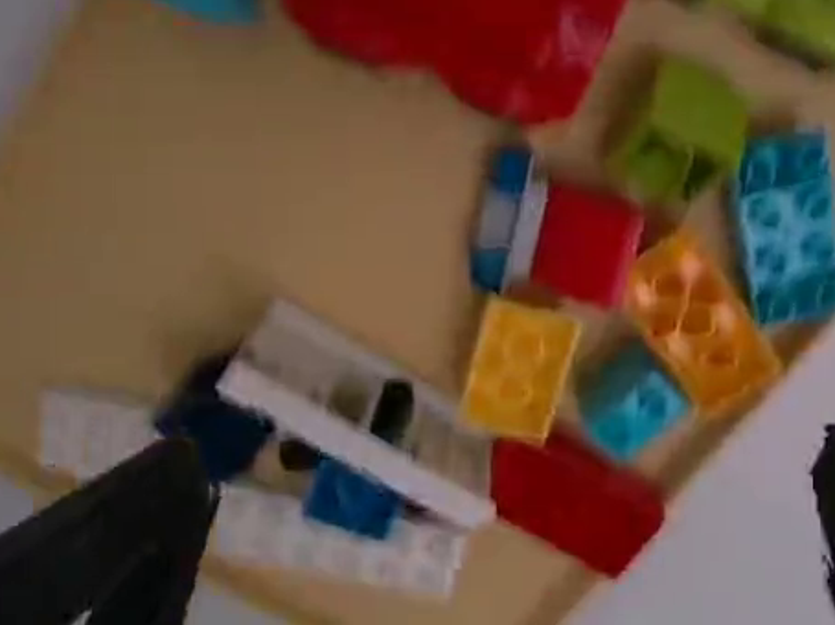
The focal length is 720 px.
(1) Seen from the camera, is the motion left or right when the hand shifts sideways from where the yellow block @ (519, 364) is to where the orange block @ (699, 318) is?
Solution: right
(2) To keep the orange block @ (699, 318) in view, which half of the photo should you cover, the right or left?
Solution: left
